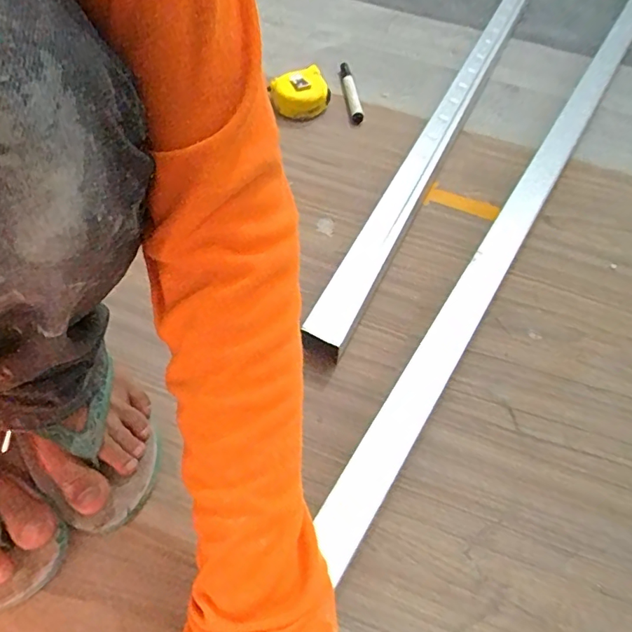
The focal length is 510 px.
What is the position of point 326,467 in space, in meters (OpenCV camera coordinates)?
(0.010, 0.141, 0.477)

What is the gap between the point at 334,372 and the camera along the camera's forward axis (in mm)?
539

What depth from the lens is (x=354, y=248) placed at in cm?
60.8

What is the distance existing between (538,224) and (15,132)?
2.067 feet

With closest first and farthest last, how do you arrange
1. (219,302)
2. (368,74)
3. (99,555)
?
(219,302), (99,555), (368,74)

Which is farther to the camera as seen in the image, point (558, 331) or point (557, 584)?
point (558, 331)

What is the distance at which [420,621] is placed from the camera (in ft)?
1.355

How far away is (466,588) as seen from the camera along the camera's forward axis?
42.8cm

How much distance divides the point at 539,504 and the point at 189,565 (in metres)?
0.314

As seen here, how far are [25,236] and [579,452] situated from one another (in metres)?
0.501

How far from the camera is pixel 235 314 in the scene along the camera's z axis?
27.0 centimetres

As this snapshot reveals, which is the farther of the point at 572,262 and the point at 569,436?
the point at 572,262

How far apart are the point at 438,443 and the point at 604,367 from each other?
20.7cm

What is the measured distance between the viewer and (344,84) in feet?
2.652

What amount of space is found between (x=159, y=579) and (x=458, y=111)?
0.689 meters

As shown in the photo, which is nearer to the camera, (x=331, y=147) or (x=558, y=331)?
(x=558, y=331)

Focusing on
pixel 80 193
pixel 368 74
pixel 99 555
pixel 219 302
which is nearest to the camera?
pixel 80 193

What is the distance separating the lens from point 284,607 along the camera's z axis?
30.1 centimetres

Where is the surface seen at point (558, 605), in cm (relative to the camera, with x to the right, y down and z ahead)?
(20.0, 23.9, 42.3)

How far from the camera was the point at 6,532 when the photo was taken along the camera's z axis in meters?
0.402

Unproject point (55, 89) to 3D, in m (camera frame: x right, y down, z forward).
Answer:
(-0.084, -0.073, 0.165)

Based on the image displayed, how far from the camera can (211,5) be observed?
0.216m
